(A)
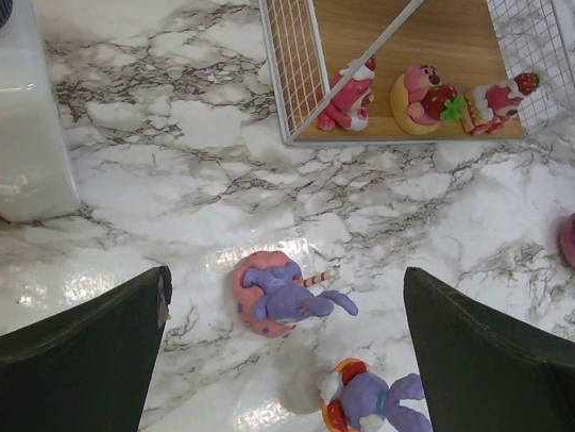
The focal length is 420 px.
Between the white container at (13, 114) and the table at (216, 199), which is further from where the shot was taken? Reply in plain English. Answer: My answer is the table.
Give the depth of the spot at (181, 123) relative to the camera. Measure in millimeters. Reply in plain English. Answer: That's 332 mm.
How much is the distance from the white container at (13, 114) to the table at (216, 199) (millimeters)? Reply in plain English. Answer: Just about 186 mm.
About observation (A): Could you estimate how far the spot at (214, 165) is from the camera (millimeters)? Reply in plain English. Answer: Estimated at 334 mm.
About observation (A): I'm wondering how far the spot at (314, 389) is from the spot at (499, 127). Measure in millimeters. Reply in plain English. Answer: Around 325 mm, point to point.
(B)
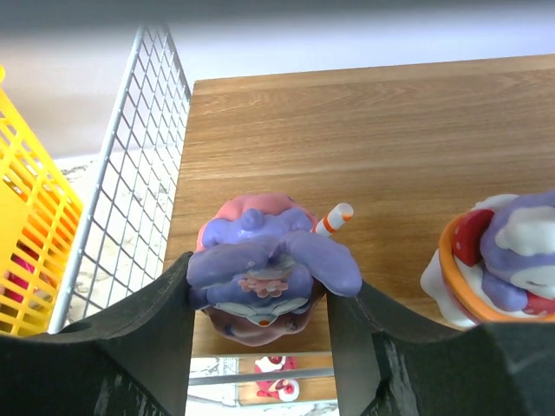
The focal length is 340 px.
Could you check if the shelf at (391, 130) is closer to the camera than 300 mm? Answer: Yes
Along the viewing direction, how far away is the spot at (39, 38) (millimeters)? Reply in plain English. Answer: Estimated at 375 mm.
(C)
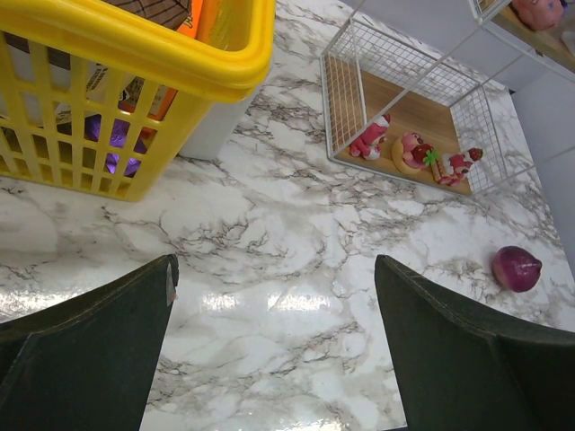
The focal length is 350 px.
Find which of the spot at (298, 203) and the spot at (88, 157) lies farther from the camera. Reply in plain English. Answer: It would be the spot at (298, 203).
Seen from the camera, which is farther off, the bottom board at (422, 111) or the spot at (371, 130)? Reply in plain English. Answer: That would be the bottom board at (422, 111).
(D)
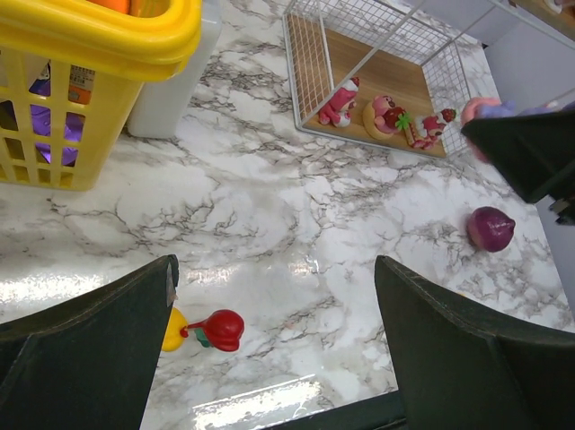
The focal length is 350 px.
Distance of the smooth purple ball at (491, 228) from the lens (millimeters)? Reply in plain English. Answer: Roughly 549 mm.
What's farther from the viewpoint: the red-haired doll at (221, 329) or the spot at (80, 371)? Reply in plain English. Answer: It's the red-haired doll at (221, 329).
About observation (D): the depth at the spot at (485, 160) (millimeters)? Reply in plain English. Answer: Close to 280 mm.
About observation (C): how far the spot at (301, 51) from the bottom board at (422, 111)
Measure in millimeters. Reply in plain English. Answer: Best guess: 244 mm.
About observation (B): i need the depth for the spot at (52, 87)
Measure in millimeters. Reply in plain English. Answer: It's roughly 430 mm from the lens.
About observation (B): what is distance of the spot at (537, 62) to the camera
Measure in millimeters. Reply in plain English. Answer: Somewhere near 229 mm.
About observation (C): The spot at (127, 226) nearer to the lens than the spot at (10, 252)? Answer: No
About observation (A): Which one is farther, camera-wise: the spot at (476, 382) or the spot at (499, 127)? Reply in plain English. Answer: Probably the spot at (499, 127).
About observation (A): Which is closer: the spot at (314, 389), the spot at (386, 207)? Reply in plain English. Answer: Pretty sure it's the spot at (314, 389).
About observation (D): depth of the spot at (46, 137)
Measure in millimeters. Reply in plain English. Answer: The camera is 207 mm from the spot at (46, 137).
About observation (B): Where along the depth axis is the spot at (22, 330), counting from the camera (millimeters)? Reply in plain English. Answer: I'd estimate 358 mm.
